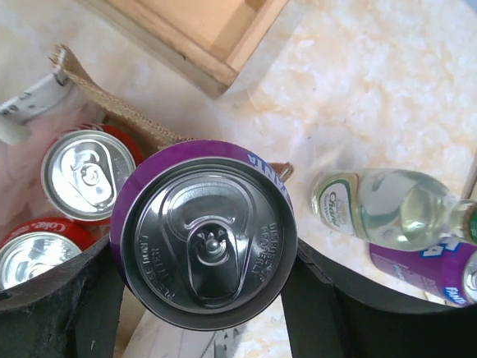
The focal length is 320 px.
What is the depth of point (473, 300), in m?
0.263
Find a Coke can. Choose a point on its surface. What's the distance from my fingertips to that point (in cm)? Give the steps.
Where the fingertips would meet: pixel (206, 230), depth ≈ 14.9 cm
Coke can: pixel (91, 159), depth ≈ 18.6 cm
Ahead = object depth - fingertip depth = 18.6 - 14.9 = 3.7 cm
Right of the fingertips ≈ -6.7 cm
Down from the fingertips ≈ -3.6 cm
Straight-line distance = √(ahead² + right² + down²) = √(3.7² + (-6.7)² + (-3.6)²) = 8.5 cm
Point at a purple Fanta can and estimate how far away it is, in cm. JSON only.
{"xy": [442, 269], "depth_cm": 26.9}
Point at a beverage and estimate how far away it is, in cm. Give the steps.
Position in the image: (204, 228)
Edge pixels: (163, 150), (247, 318)
Apparent size = √((247 - 163)² + (318 - 150)²) = 188 px
True size ≈ 6.3 cm
Depth = focal length · true size / apparent size = 320 · 6.3 / 188 = 10.7 cm
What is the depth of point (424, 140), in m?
0.375
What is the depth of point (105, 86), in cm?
29.7
